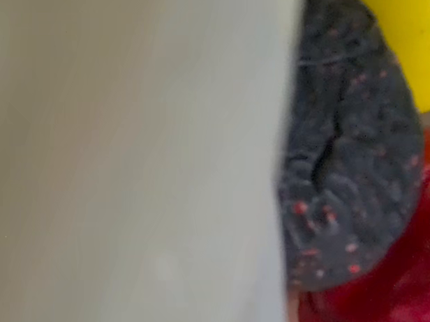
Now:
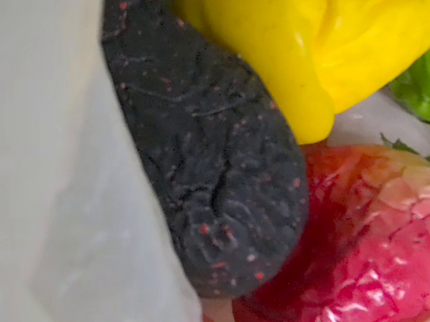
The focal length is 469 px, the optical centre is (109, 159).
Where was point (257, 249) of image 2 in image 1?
moved
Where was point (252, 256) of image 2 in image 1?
moved
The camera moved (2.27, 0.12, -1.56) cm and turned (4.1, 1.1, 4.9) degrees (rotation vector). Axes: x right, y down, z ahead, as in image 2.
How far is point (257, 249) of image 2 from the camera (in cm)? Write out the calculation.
Match in image 1: it moved, so can't triangulate
Depth by eye ≈ 9.8 cm
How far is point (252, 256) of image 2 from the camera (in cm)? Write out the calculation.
Match in image 1: it moved, so can't triangulate
Depth by eye ≈ 9.9 cm
